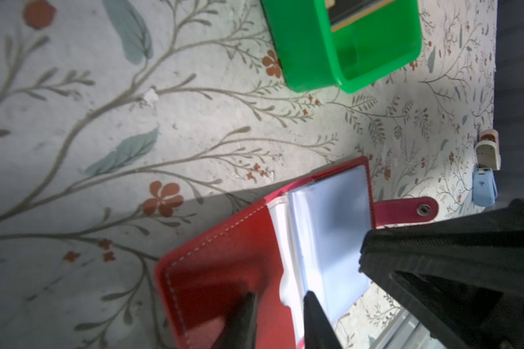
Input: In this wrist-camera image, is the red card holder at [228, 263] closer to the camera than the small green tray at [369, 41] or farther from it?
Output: Closer.
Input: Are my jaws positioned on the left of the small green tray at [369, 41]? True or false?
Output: True.
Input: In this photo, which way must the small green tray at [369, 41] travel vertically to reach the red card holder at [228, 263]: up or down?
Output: Down.
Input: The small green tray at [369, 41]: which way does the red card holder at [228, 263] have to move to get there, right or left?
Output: Right.
